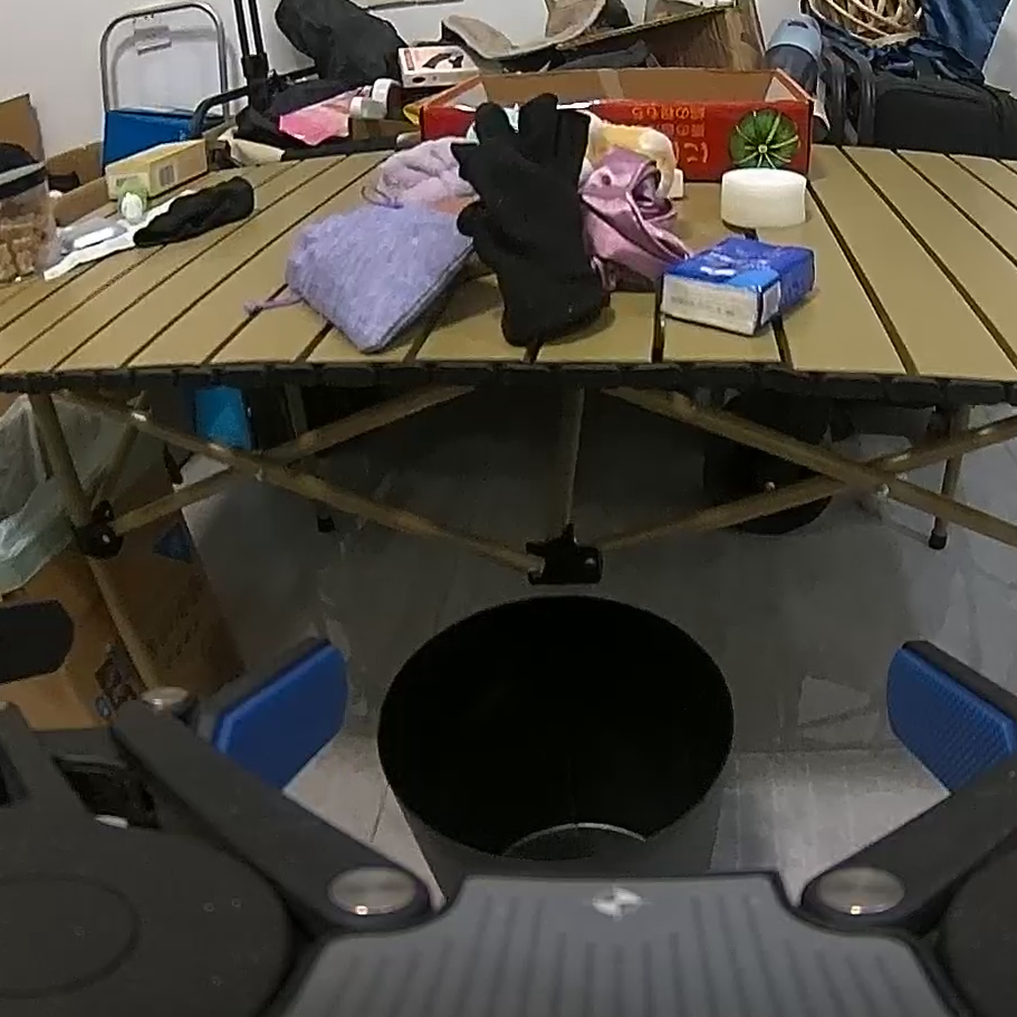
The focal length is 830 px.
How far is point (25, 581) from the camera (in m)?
0.535
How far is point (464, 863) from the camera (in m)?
0.403
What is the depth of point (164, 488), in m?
0.717
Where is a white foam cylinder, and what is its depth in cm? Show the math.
Pixel: (751, 198)
Edges: (720, 199), (805, 199)
Size in pixels = 805 - 720 = 85 px
Real size ≈ 6.0 cm
Distance = focal length × real size / size in pixels = 830 × 6.0 / 85 = 58.6 cm
